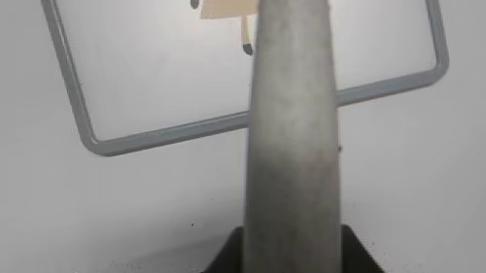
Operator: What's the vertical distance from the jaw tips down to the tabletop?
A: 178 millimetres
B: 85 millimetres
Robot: A
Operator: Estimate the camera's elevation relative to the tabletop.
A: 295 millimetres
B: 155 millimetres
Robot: A
